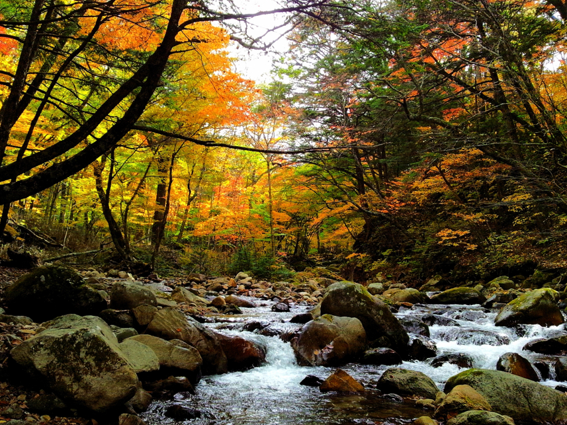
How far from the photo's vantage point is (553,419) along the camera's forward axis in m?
4.04

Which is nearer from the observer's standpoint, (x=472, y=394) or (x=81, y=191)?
(x=472, y=394)

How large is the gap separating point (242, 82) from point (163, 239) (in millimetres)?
10225

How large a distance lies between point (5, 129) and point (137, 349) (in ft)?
10.8

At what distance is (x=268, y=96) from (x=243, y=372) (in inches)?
473

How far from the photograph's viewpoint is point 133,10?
320 centimetres

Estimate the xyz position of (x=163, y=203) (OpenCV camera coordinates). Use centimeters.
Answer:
(-512, -37, 1551)

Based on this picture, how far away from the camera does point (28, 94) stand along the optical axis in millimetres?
4089

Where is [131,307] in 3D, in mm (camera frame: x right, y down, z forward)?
(-2558, 1599, 6114)

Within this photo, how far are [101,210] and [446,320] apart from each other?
13.3 metres

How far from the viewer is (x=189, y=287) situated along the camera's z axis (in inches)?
455

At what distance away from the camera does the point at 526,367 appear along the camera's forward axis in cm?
530

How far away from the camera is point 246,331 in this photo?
7.04 meters

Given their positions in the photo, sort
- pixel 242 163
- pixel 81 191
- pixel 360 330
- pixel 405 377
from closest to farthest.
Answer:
pixel 405 377
pixel 360 330
pixel 81 191
pixel 242 163

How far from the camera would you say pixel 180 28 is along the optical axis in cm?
388

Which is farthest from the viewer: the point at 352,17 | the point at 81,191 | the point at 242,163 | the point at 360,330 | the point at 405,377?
the point at 242,163

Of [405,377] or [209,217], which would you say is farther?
[209,217]

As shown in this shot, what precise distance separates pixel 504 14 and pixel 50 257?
44.0 ft

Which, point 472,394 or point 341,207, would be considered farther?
point 341,207

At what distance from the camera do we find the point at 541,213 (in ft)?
36.2

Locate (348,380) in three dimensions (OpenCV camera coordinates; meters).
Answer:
(0.88, 2.29, 4.98)

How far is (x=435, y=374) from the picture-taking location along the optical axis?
5745 millimetres

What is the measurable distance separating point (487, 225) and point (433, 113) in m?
4.52
